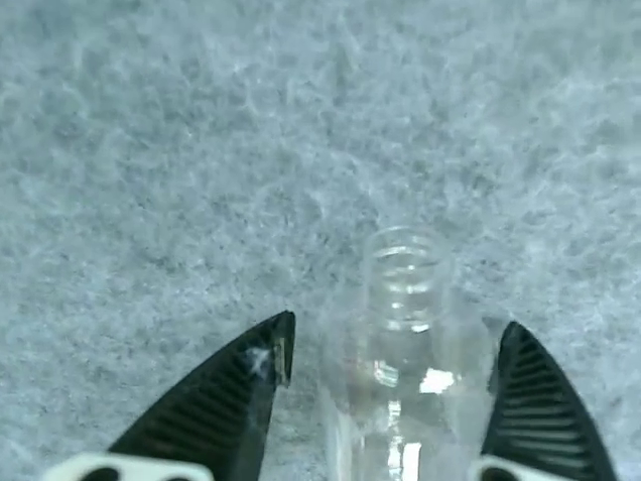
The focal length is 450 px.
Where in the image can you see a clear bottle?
(406,301)

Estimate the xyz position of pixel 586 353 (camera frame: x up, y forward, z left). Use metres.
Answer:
(-0.031, 0.121, -0.072)

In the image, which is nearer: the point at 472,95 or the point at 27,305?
the point at 472,95

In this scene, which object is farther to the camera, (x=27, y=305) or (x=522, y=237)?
(x=27, y=305)

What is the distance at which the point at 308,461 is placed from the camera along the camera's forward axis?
160mm

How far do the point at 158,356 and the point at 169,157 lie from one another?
0.221 feet

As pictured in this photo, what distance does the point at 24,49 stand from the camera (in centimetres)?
10.1

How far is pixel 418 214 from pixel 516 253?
2.6 centimetres

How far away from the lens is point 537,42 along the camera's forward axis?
8.8 cm

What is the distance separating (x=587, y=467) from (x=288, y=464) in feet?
0.372

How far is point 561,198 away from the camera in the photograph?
0.335ft

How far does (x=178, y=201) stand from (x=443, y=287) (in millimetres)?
70

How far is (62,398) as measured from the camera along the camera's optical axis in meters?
0.160

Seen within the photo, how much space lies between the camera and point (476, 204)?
0.105m

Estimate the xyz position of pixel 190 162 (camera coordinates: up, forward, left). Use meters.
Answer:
(0.019, 0.109, 0.031)

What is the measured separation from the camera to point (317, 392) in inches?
5.41

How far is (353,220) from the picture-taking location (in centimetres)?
11.1

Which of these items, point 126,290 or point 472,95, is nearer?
point 472,95
